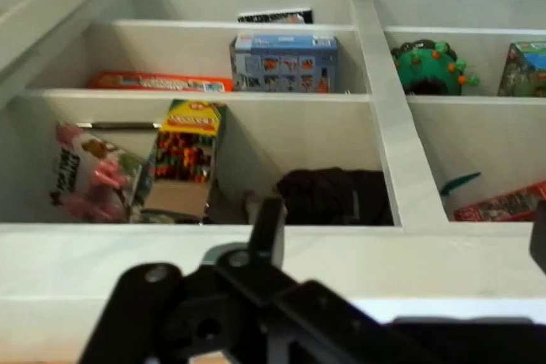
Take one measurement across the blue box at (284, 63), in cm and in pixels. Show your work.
Physical span ≈ 19.8 cm
Edges: (231, 62), (336, 64)
Apparent span = √((336 − 231)² + (64 − 62)²) = 105 px
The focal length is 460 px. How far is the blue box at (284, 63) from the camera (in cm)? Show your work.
Depth = focal length × physical span ÷ apparent span = 460 × 19.8 ÷ 105 = 86.7 cm
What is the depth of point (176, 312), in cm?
10.4
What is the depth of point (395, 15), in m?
1.19
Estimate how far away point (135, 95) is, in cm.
66.3
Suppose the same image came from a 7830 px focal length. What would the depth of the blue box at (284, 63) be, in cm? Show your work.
Depth = focal length × physical span ÷ apparent span = 7830 × 19.8 ÷ 105 = 1476.5 cm
